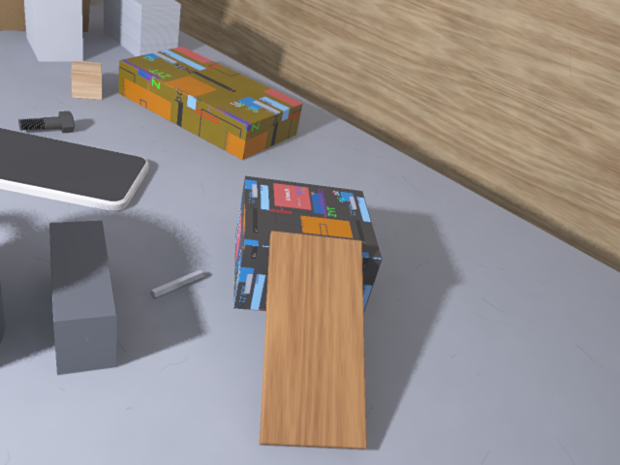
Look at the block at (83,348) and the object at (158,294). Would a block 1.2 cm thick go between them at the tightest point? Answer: Yes
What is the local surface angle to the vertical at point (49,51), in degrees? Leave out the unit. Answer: 0
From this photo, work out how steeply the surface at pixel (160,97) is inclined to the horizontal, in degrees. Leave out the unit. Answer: 90
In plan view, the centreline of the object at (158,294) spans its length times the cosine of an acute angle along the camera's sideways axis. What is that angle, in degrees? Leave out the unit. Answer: 45
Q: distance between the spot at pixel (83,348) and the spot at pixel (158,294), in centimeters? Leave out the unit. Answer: 6.8
